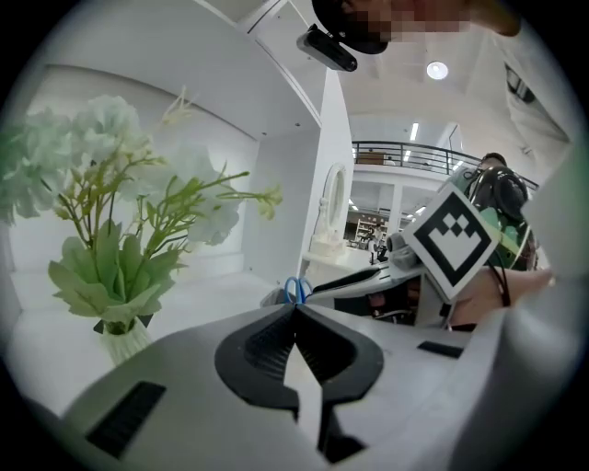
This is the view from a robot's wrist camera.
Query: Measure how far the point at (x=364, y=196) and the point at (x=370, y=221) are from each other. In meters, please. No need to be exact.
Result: roughly 0.85 meters
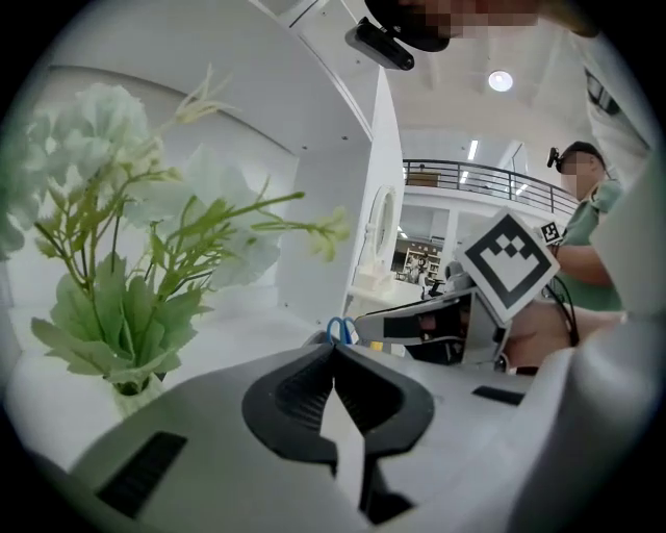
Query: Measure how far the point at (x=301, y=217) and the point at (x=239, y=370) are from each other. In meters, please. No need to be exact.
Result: roughly 0.42 meters
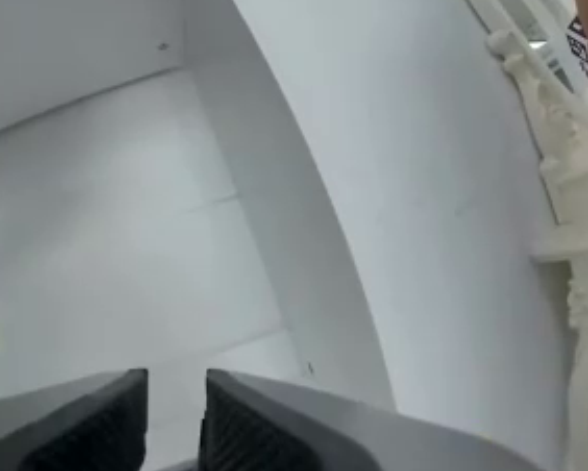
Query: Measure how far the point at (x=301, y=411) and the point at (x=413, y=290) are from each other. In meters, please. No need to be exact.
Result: roughly 0.47 meters
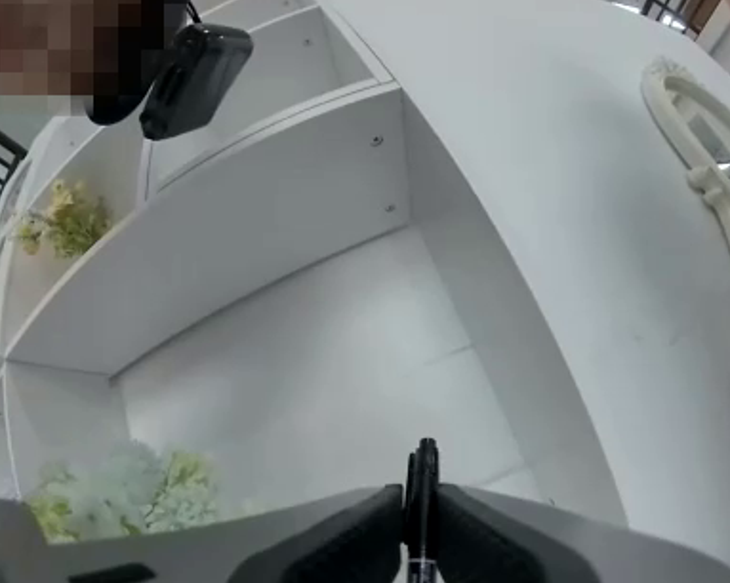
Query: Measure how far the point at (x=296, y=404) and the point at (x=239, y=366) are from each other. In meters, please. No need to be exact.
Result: roughly 0.13 meters
